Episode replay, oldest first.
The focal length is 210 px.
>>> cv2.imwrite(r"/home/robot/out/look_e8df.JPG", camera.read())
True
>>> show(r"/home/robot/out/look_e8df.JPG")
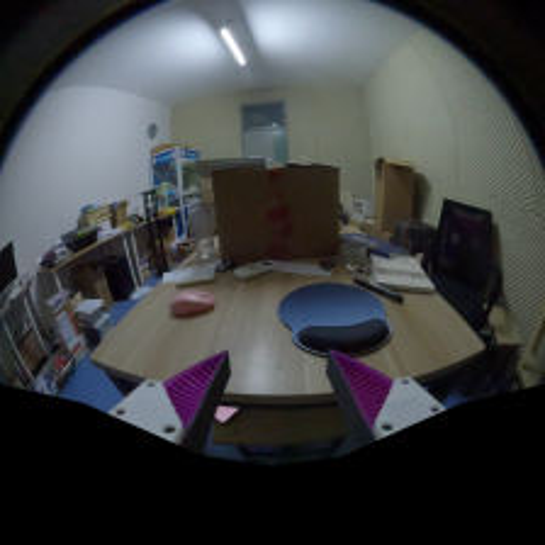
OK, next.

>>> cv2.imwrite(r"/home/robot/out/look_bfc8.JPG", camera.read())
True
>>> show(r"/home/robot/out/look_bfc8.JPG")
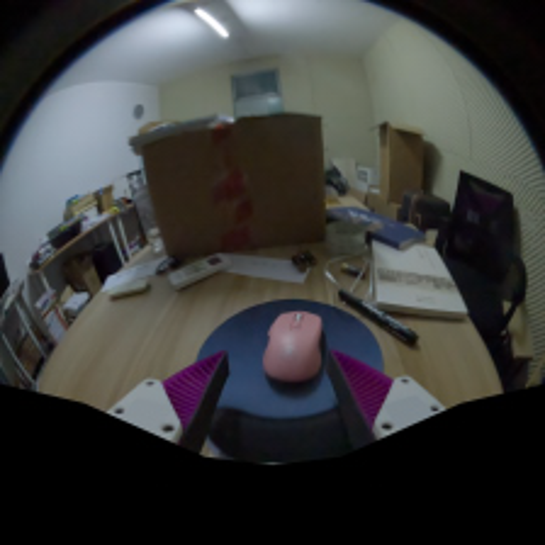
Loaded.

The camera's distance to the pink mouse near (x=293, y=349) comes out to 207 millimeters.
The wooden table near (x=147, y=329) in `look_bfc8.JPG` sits 301 millimeters from the camera.
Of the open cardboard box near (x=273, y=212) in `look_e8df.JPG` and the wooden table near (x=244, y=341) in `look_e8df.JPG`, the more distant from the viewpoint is the open cardboard box.
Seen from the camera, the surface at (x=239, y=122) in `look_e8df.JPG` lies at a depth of 3319 millimeters.
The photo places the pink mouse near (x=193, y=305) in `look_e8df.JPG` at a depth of 443 millimeters.
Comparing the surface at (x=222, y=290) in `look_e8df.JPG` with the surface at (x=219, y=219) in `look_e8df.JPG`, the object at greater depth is the surface at (x=219, y=219) in `look_e8df.JPG`.
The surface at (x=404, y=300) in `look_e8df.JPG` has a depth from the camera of 433 millimeters.
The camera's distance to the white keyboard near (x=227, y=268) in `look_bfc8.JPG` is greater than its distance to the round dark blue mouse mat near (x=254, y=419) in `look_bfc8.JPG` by 281 millimeters.
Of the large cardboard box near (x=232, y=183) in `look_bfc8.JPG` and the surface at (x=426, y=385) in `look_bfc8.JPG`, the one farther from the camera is the large cardboard box near (x=232, y=183) in `look_bfc8.JPG`.
